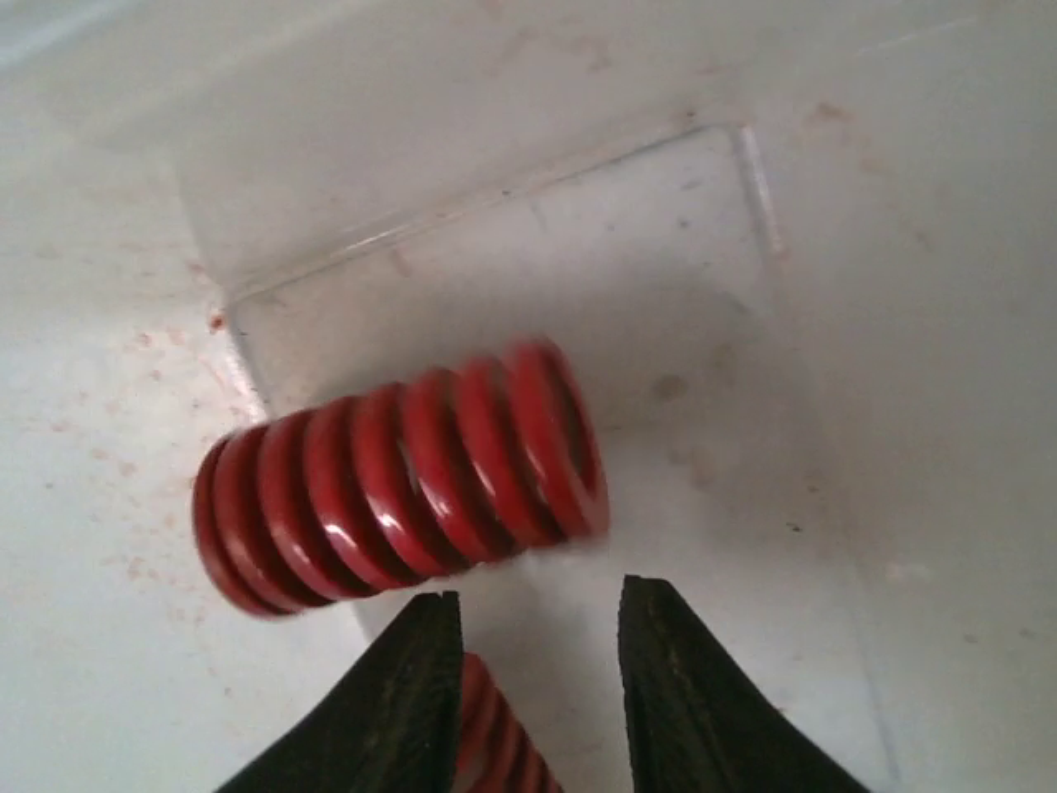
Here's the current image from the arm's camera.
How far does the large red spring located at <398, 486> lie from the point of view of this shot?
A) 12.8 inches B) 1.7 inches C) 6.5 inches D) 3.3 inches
D
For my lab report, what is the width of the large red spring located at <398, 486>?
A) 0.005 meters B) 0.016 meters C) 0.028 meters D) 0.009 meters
C
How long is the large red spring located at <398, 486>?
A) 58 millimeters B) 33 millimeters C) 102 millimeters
A
